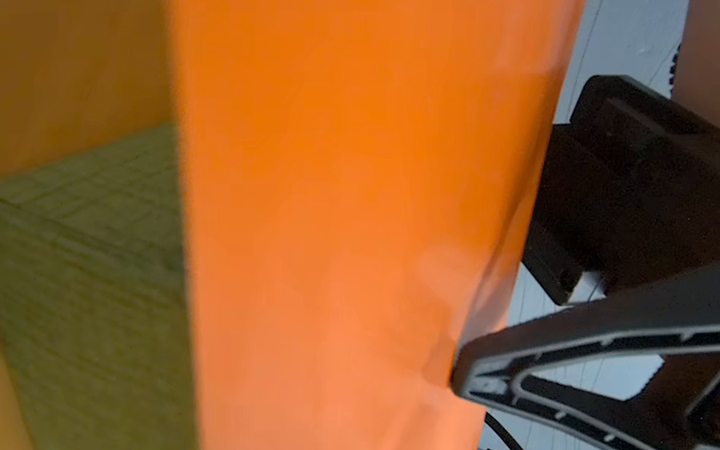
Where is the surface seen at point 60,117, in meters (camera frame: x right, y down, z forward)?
(-0.057, -0.019, 0.093)

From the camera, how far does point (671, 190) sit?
175mm

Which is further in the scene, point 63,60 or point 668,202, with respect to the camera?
point 668,202

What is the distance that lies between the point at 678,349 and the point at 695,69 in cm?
8.0

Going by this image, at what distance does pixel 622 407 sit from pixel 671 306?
1.36 inches

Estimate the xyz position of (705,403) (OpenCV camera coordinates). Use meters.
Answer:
(0.092, 0.047, 0.154)

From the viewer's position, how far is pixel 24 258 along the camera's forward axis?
7.6 cm

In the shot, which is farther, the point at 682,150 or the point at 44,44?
the point at 682,150

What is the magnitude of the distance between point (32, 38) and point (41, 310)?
0.044 metres

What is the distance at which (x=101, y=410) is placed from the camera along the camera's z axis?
0.082 m

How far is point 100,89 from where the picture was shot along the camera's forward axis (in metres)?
0.100

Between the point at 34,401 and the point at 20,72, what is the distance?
59 mm

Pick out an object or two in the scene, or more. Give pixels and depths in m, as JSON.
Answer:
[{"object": "gift box", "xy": [84, 334], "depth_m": 0.076}]

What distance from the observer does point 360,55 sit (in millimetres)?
50

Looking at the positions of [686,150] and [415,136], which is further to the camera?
[686,150]

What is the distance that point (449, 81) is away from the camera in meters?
0.067

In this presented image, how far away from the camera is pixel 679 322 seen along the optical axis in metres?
0.137

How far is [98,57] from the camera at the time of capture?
0.098 m
